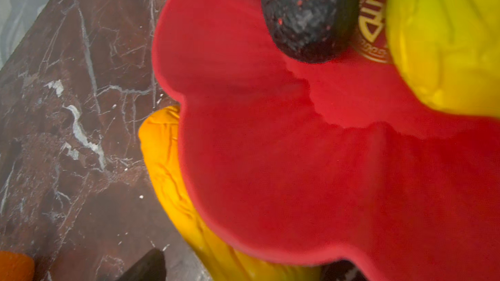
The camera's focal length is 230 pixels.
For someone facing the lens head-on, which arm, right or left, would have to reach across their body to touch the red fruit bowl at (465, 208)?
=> right
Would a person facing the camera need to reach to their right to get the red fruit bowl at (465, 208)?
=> no
